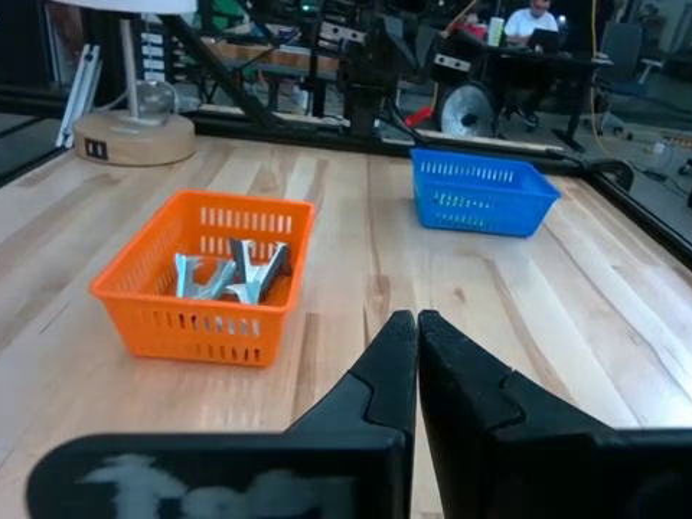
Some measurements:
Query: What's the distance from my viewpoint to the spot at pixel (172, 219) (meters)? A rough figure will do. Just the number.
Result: 0.37
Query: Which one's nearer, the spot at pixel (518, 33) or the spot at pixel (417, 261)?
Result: spot at pixel (417, 261)
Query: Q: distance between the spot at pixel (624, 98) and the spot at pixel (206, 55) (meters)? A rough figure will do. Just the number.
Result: 4.35
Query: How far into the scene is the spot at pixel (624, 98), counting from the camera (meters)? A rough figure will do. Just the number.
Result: 3.92
